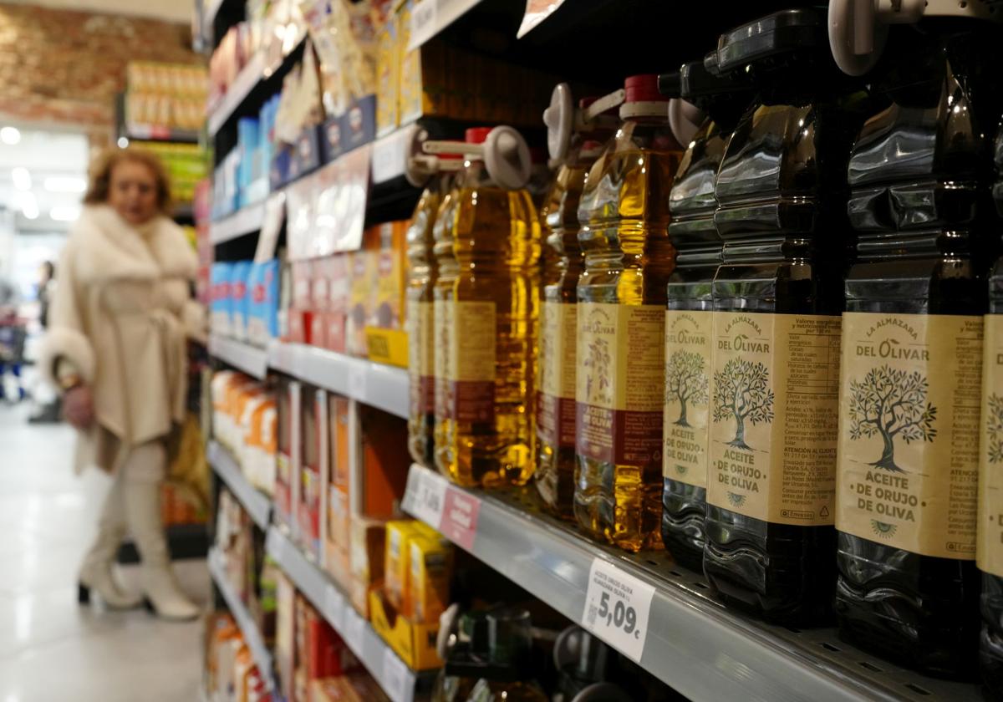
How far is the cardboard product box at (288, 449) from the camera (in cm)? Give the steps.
Opposite edges: (290, 380), (287, 532)
True size ≈ 36.5 cm
Apparent size = sqrt((290 - 287)^2 + (532 - 380)^2) = 152 px
Focal length ≈ 890 px
Distance from the camera = focal length * true size / apparent size = 890 * 36.5 / 152 = 213.7 cm
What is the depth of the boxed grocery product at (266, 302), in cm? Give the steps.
Opposite edges: (264, 262), (263, 344)
True size ≈ 23.7 cm
Apparent size = sqrt((264 - 263)^2 + (344 - 262)^2) = 82 px
Distance from the camera = focal length * true size / apparent size = 890 * 23.7 / 82 = 257.2 cm
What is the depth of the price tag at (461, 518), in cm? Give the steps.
Opposite edges: (464, 490), (454, 543)
True size ≈ 6.4 cm
Apparent size = sqrt((464 - 454)^2 + (543 - 490)^2) = 54 px
Distance from the camera = focal length * true size / apparent size = 890 * 6.4 / 54 = 105.5 cm
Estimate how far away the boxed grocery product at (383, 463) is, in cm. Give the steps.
Opposite edges: (383, 411), (383, 521)
True size ≈ 20.3 cm
Apparent size = 521 - 411 = 110 px
Distance from the camera = focal length * true size / apparent size = 890 * 20.3 / 110 = 164.2 cm
